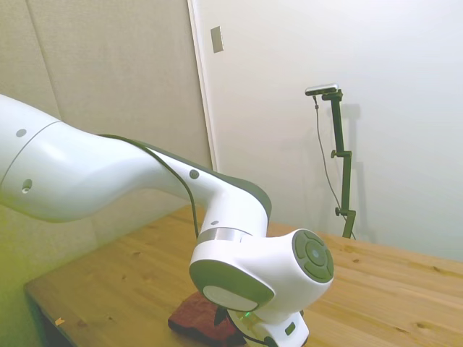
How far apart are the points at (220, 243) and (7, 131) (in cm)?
25.1
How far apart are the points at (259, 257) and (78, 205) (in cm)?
20.9
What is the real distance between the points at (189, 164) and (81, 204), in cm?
15.1
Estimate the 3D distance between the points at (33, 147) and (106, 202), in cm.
9.7
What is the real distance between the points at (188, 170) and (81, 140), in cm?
14.1
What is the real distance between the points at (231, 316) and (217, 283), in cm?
20.5
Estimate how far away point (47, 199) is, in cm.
28.2
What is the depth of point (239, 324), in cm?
48.3
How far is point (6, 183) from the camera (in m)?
0.272
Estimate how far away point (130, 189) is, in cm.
37.4
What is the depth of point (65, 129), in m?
0.307
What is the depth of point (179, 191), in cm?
41.8
